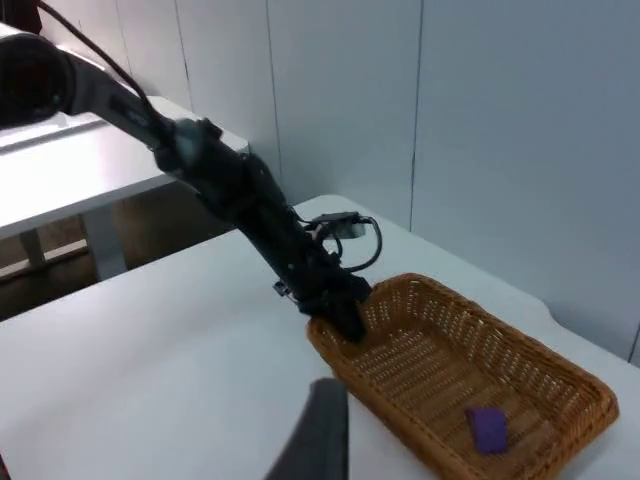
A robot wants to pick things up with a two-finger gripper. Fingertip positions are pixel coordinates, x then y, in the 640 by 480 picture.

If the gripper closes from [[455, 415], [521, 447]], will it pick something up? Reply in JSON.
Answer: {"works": true}

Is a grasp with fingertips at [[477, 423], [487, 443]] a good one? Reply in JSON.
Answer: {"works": false, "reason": "too_narrow"}

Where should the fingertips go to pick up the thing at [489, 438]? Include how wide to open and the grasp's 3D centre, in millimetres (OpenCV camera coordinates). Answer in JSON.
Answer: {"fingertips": [[461, 435], [510, 431]], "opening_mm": 53, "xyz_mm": [180, 190, 662]}

